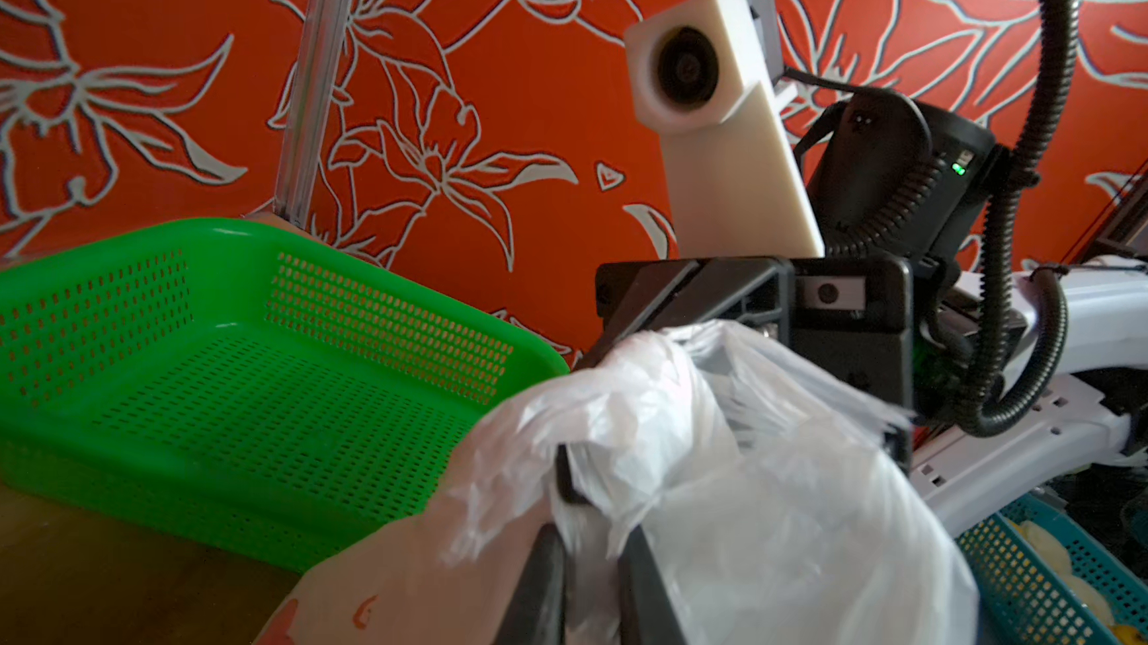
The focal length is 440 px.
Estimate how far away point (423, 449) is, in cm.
41.5
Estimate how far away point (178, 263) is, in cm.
37.7
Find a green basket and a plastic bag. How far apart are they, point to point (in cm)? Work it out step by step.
Green basket: pixel (205, 380), depth: about 37.5 cm
Plastic bag: pixel (681, 399), depth: about 9.8 cm
Offset across the image: about 35.2 cm
Depth offset = 37.5 - 9.8 = 27.7 cm
Distance = sqrt(offset across the image^2 + depth offset^2) = sqrt(35.2^2 + 27.7^2) = 44.8 cm
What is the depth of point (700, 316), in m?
0.12
